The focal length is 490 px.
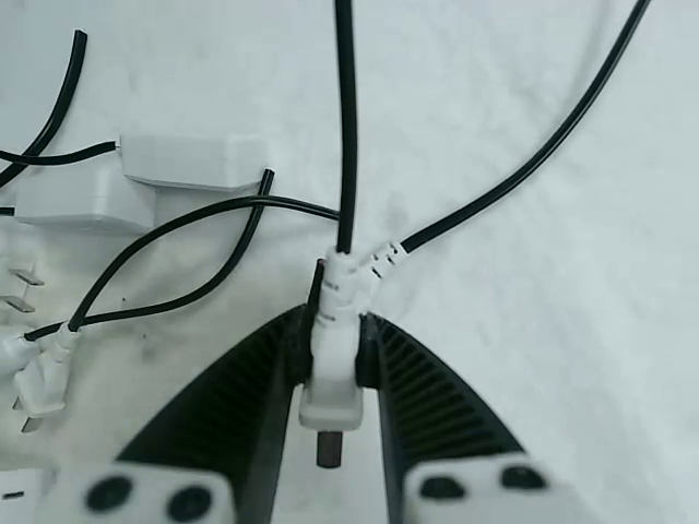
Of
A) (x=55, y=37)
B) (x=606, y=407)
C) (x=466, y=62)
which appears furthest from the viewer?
(x=55, y=37)

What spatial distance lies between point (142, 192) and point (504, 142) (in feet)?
0.46

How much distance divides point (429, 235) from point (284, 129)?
7.5cm

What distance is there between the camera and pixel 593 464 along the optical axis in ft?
0.54

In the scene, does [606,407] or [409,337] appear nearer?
[409,337]

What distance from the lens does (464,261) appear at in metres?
0.18

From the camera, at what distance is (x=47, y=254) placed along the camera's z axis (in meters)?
0.22

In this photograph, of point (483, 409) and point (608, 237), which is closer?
point (483, 409)

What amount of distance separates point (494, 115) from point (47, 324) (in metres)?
0.21

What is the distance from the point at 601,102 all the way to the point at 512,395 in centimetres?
10.8

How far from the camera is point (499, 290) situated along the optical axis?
6.99 inches

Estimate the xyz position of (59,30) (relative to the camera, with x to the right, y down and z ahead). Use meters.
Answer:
(-0.136, -0.108, 0.238)

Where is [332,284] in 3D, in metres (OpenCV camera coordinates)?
(-0.003, 0.008, 0.128)

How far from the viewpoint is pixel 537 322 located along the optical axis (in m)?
0.17

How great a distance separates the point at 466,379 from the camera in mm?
177

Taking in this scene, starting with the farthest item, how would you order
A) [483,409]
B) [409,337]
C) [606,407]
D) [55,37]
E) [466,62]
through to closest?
[55,37]
[466,62]
[606,407]
[409,337]
[483,409]

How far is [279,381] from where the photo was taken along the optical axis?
4.39 inches

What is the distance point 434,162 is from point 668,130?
0.08m

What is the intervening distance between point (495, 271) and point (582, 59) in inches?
3.26

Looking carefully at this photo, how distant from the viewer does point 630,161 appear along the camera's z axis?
17.2cm

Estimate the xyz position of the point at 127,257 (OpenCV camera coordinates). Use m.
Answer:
(-0.087, 0.001, 0.200)

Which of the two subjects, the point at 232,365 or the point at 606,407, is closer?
the point at 232,365

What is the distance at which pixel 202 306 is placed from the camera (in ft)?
0.67
